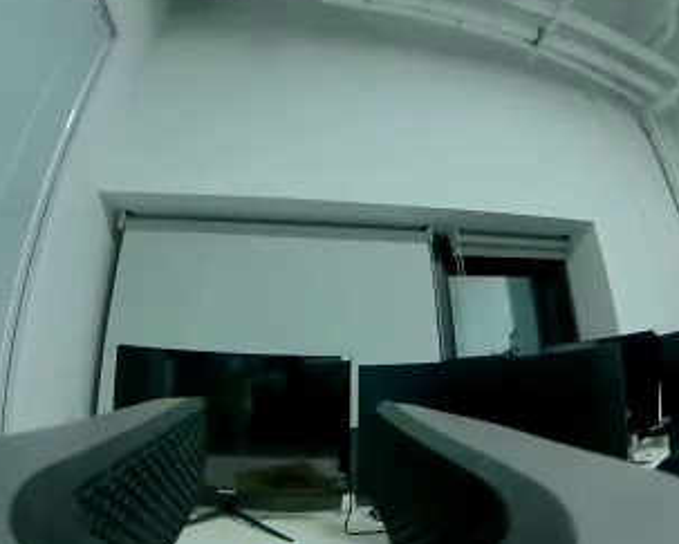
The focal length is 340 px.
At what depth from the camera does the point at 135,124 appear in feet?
3.752

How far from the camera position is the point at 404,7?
1.352 meters

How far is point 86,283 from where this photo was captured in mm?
988

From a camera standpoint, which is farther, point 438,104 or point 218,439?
point 438,104

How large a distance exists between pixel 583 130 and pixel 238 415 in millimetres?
2250

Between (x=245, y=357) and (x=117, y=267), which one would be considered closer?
(x=245, y=357)

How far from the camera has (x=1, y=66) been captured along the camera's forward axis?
472 mm

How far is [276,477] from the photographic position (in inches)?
30.30

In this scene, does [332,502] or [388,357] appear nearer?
[332,502]

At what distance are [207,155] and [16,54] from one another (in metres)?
0.721

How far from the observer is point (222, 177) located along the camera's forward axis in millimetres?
1143

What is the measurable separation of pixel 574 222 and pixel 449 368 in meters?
1.257

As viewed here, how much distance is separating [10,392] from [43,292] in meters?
0.301

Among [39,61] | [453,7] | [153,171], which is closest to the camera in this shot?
[39,61]

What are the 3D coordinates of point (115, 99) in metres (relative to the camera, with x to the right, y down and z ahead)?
(-0.865, -0.676, 1.047)

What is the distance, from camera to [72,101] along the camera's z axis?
810mm

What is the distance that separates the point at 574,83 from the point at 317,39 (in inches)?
68.50

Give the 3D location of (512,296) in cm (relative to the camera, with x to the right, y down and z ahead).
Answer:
(92.4, 13.9, 176.1)

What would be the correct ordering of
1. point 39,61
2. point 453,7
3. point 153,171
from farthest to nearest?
point 453,7 → point 153,171 → point 39,61

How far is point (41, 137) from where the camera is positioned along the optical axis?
690 millimetres

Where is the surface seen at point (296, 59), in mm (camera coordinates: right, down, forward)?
(-179, -1010, 1421)

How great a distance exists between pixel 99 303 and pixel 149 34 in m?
1.286

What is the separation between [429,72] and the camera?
1572mm
